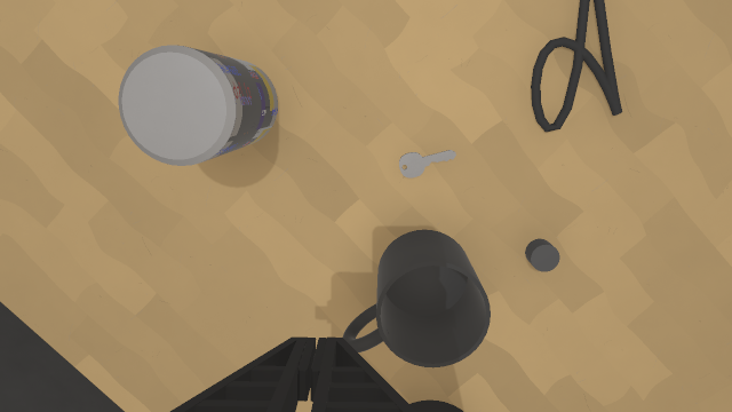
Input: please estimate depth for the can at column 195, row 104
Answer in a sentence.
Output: The can at column 195, row 104 is at a depth of 11 inches.
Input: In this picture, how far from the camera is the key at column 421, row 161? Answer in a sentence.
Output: The key at column 421, row 161 is at a depth of 16 inches.
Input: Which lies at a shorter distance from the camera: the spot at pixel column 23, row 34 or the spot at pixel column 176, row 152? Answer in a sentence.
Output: Of the spot at pixel column 23, row 34 and the spot at pixel column 176, row 152, the one in front from the camera's view is the spot at pixel column 176, row 152.
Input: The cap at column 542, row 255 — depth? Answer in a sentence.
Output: The cap at column 542, row 255 lies at roughly 16 inches from the camera.
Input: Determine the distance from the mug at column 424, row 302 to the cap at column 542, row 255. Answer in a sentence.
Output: The mug at column 424, row 302 and the cap at column 542, row 255 are 4 inches apart.
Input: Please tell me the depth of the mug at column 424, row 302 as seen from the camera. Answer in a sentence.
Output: From where the picture was taken, the mug at column 424, row 302 is about 17 inches away.
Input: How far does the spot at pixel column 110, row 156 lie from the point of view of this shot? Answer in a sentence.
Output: The camera sees the spot at pixel column 110, row 156 at a depth of 16 inches.
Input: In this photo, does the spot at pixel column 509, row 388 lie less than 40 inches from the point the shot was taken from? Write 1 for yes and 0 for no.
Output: 1
